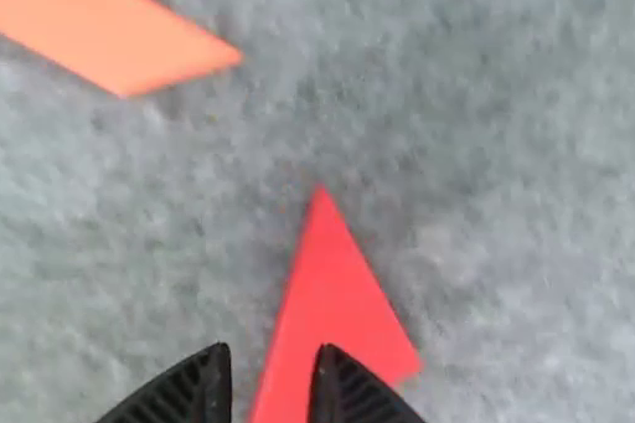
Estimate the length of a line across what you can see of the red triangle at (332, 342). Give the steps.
True span ≈ 5.1 cm
Opposite edges: (276, 326), (421, 367)
Apparent span = √((421 − 276)² + (367 − 326)²) = 151 px
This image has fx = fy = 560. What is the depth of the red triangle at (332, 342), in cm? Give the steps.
Distance from the camera = focal length × true span ÷ apparent span = 560 × 5.1 ÷ 151 = 18.9 cm
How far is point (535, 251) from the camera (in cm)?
18.3
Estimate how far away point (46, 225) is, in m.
0.165
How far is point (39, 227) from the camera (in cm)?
16.5
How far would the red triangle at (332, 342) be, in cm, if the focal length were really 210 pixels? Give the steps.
Distance from the camera = focal length × true span ÷ apparent span = 210 × 5.1 ÷ 151 = 7.1 cm
